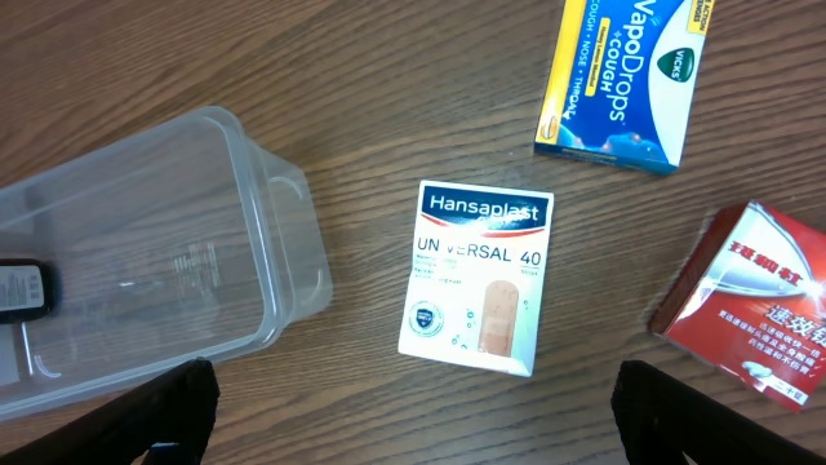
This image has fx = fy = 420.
How wide does the white Hansaplast box at 478,277 measure? Answer: approx. 7.8 centimeters
Camera distance of the red box at 755,304? Answer: approx. 21.6 centimeters
Judging from the image, how far is the red box at 755,304 from the container at 278,260? Answer: approx. 24.9 centimeters
